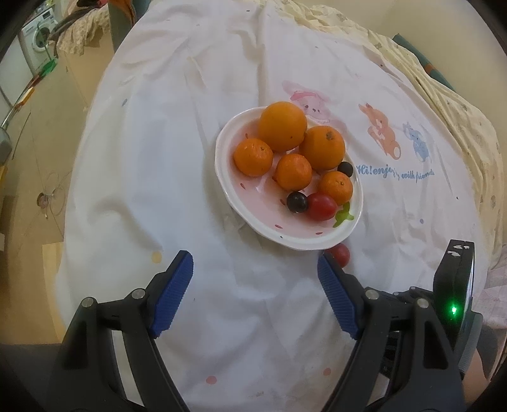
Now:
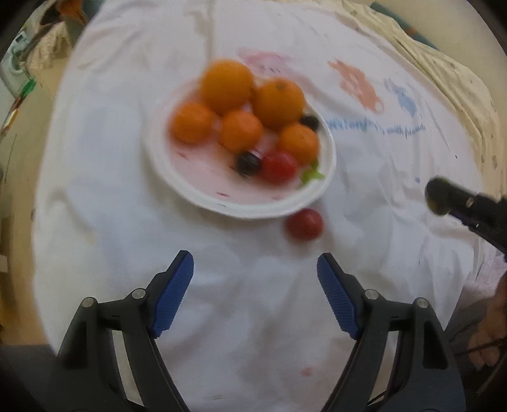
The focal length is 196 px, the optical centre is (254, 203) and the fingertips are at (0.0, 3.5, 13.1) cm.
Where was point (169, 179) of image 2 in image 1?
[235, 206]
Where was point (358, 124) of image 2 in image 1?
[380, 170]
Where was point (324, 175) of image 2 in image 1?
[353, 216]
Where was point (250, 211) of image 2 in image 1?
[299, 243]
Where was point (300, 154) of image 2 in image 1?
[338, 198]
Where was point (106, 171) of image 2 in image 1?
[169, 188]
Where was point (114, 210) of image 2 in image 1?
[179, 230]
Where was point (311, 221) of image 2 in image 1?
[341, 254]
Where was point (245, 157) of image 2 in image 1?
[297, 196]
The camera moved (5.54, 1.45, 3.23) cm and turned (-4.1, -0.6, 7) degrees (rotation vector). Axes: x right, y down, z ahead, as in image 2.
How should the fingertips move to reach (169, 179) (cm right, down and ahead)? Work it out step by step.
Match in image 1: (235, 206)
Lens distortion: too large to triangulate
Estimated depth ≈ 14.4 cm
Right of the camera ≈ -6.8 cm
Down from the camera ≈ -1.9 cm
Offset = (right, down, depth) - fingertips = (-6.8, -1.9, 14.4) - (0.0, 3.5, 13.1) = (-6.8, -5.4, 1.3) cm
Between the fingers? no
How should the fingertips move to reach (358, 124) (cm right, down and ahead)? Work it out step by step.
Match in image 1: (380, 170)
Lens distortion: too large to triangulate
Estimated depth ≈ 23.6 cm
Right of the camera ≈ 14.9 cm
Down from the camera ≈ -11.3 cm
Offset = (right, down, depth) - fingertips = (14.9, -11.3, 23.6) - (0.0, 3.5, 13.1) = (14.9, -14.8, 10.5) cm
Between the fingers? no
